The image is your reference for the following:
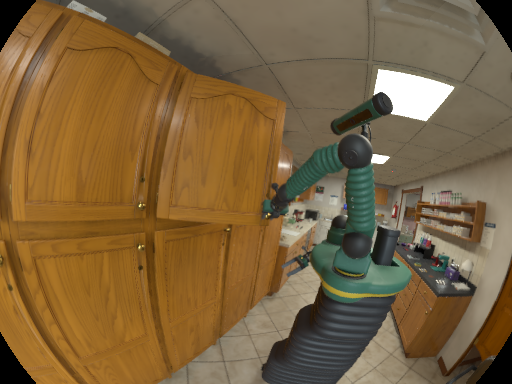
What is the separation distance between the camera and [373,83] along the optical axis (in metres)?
0.750

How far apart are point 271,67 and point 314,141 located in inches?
61.18

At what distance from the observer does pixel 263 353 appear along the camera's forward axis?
3.994 feet

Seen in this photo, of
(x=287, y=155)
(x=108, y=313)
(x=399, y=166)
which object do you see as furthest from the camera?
(x=399, y=166)

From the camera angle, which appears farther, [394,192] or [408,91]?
[394,192]

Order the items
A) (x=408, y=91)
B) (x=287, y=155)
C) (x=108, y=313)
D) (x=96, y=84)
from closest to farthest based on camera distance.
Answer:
1. (x=96, y=84)
2. (x=108, y=313)
3. (x=408, y=91)
4. (x=287, y=155)

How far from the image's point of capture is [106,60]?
12.85 inches

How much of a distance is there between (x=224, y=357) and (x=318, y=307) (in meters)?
1.273

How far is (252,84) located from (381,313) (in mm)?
1543

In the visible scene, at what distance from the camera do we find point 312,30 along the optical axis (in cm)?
52.2

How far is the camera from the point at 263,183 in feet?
2.888

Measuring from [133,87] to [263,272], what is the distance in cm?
207.8

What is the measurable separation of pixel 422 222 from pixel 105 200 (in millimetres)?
3895

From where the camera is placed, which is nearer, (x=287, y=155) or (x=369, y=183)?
(x=369, y=183)

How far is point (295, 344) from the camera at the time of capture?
2.033 ft

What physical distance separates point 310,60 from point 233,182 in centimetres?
79.1

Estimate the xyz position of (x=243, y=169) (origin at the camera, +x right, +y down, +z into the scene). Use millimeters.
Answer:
(-59, -107, 828)

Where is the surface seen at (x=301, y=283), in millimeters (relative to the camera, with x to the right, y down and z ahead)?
(825, 1660, 2820)

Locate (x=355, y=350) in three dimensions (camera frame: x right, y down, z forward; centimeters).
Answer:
(49.2, 78.3, 51.2)

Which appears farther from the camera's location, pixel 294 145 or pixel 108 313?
pixel 294 145

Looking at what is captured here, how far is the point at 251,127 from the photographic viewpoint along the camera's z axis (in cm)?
82.4

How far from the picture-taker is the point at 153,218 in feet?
2.217

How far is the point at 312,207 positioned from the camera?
19.198ft
